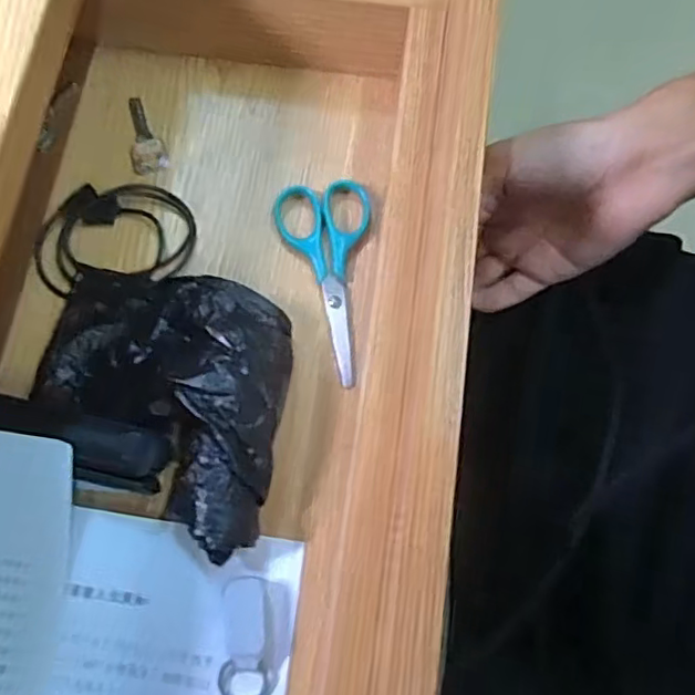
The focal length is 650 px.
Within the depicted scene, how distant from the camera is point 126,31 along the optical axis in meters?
0.36

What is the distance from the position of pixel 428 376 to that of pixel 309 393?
93mm

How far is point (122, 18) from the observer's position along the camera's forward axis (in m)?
0.35

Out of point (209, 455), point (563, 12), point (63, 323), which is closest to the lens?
point (209, 455)

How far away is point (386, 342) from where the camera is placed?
0.930 feet

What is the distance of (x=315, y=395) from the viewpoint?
33.8cm

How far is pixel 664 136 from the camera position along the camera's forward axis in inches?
12.37

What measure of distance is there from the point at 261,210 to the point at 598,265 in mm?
180

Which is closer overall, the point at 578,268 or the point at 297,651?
the point at 297,651

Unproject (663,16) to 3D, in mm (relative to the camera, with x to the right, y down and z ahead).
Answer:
(945, -1010, 2041)

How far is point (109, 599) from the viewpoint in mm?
304

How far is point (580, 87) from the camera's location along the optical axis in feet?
7.13

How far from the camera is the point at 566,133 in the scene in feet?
1.04

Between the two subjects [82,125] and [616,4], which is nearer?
[82,125]

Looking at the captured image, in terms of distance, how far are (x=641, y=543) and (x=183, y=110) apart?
325 mm

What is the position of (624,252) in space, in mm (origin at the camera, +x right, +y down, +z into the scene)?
(139, -50, 350)

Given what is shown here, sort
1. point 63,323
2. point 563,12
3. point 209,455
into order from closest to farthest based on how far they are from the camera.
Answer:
point 209,455 → point 63,323 → point 563,12

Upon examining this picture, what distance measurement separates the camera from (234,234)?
0.35 metres

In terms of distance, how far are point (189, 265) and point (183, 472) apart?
0.378 feet

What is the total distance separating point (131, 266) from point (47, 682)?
20.5 cm

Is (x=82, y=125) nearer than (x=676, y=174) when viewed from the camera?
No

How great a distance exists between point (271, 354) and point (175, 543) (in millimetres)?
101

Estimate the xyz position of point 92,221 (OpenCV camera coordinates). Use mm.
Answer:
(-142, -70, 346)
